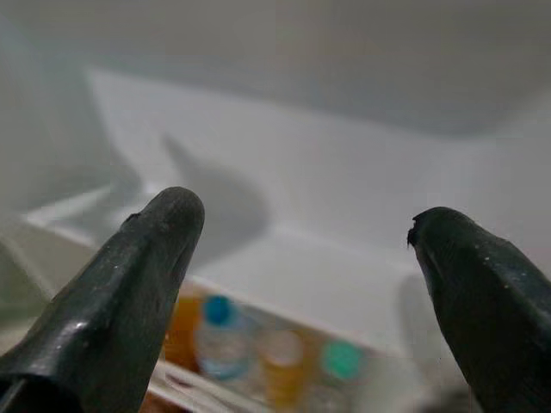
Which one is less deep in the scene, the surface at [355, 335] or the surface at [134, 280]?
the surface at [134, 280]

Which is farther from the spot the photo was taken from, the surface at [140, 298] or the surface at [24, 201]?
the surface at [24, 201]

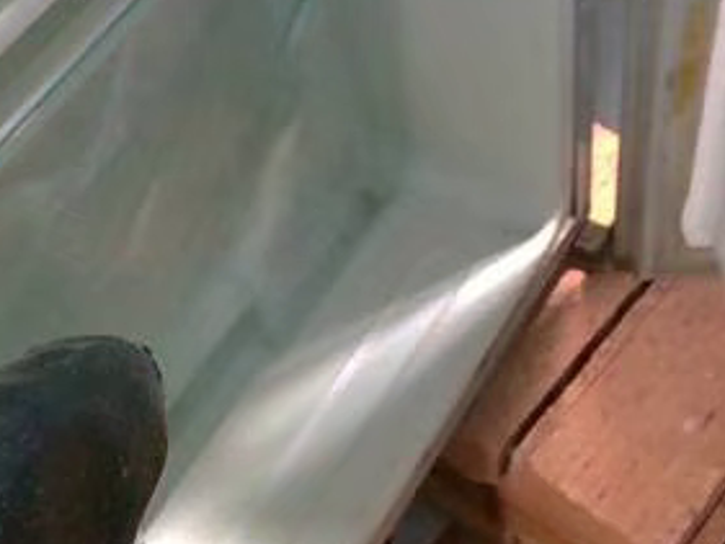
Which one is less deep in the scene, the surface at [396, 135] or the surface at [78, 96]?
the surface at [78, 96]

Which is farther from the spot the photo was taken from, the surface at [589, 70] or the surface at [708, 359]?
the surface at [708, 359]

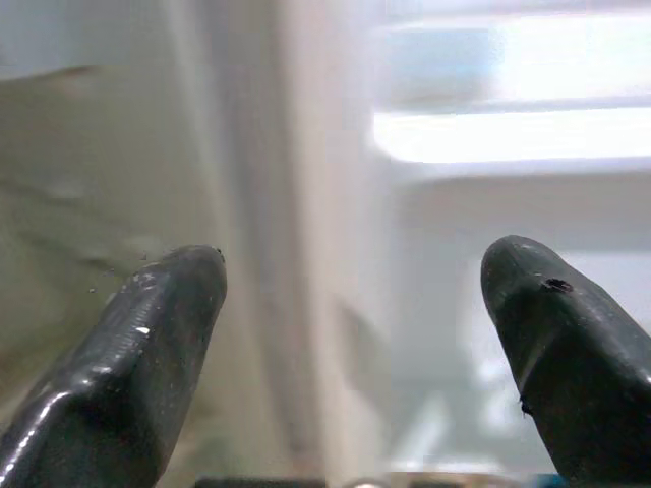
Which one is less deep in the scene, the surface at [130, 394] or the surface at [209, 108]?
the surface at [130, 394]

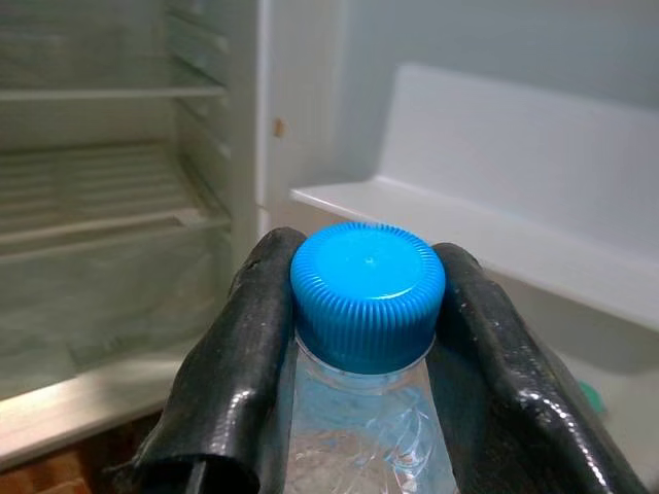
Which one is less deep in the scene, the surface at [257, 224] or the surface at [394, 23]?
the surface at [394, 23]

